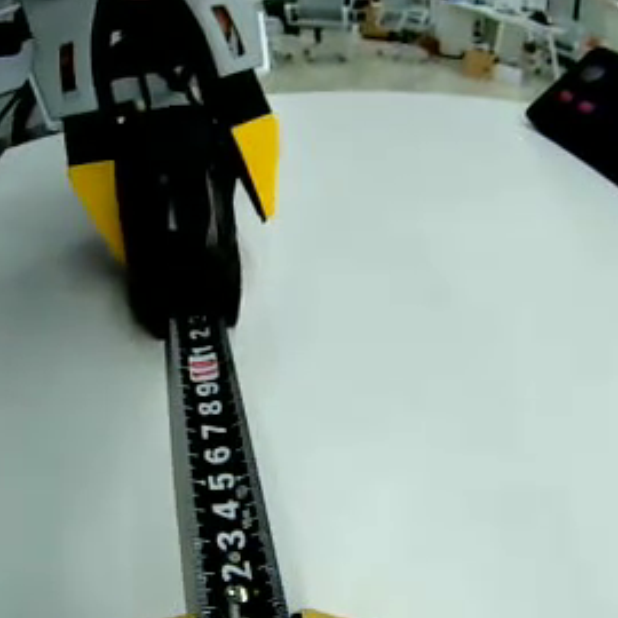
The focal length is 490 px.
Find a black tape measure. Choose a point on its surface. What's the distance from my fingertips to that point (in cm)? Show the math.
Where the fingertips would meet: pixel (261, 600), depth ≈ 12.5 cm
Black tape measure: pixel (239, 605), depth ≈ 11.7 cm
Forward = object depth − fingertip depth = 11.7 − 12.5 = -0.8 cm
Right of the fingertips ≈ -0.6 cm
Down from the fingertips ≈ -0.3 cm
Distance = √(forward² + right² + down²) = √((-0.8)² + (-0.6)² + (-0.3)²) = 1.0 cm
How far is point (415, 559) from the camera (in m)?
0.136
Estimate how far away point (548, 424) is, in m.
0.163
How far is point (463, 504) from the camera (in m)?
0.146
